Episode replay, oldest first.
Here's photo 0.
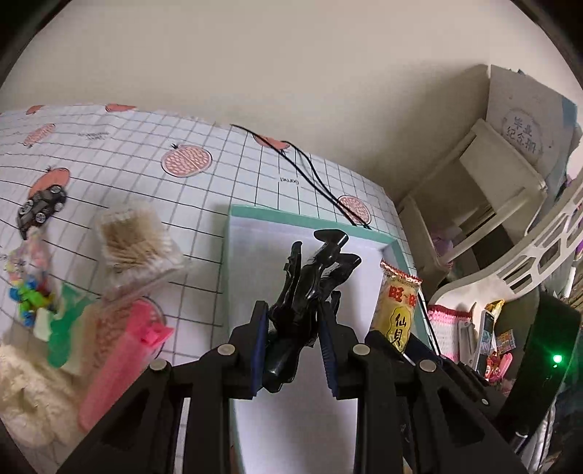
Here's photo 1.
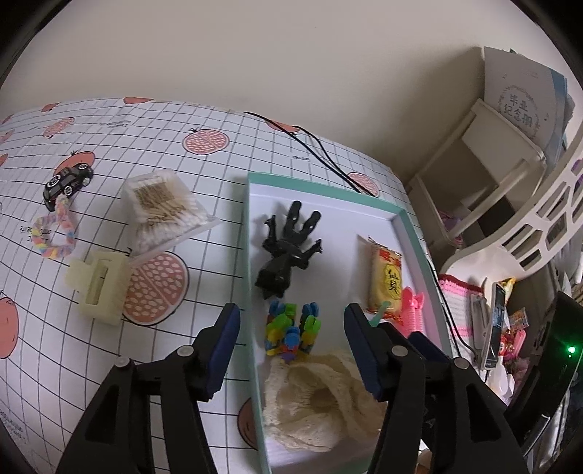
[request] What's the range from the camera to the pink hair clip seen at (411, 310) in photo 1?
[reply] 20.7 cm.
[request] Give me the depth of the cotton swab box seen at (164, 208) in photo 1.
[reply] 16.0 cm.
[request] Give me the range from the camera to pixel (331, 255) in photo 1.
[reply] 23.1 cm.
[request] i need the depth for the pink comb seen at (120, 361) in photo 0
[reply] 11.5 cm.
